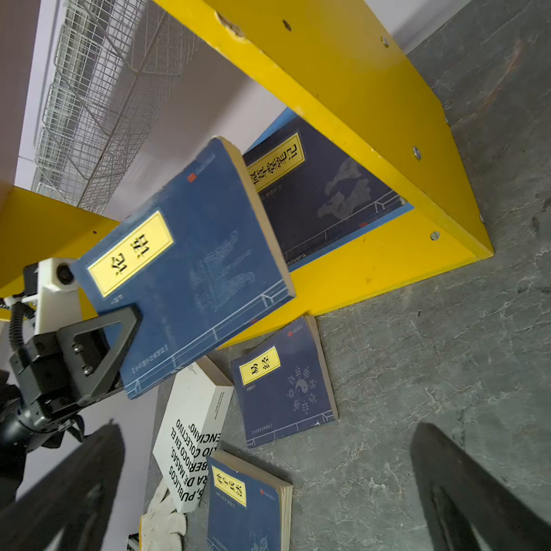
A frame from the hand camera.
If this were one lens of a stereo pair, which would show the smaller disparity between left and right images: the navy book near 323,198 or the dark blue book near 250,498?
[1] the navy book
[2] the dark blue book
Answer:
2
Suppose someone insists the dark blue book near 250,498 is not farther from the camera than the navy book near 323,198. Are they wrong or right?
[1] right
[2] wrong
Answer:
2
